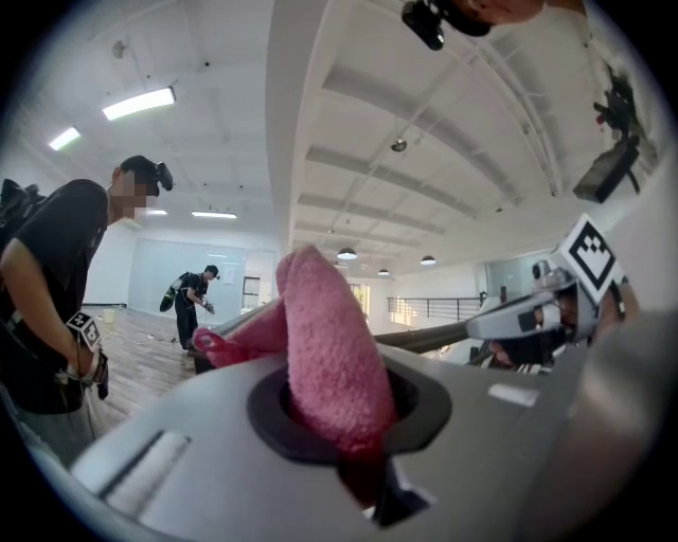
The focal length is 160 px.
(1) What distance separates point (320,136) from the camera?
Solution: Approximately 89.7in.
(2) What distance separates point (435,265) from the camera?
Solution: Approximately 231.0in.
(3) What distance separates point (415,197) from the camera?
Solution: Approximately 153.1in.
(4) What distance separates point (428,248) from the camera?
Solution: Approximately 246.6in.
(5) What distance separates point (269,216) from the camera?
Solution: Approximately 187.9in.
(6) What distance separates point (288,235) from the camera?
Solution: Approximately 104.1in.
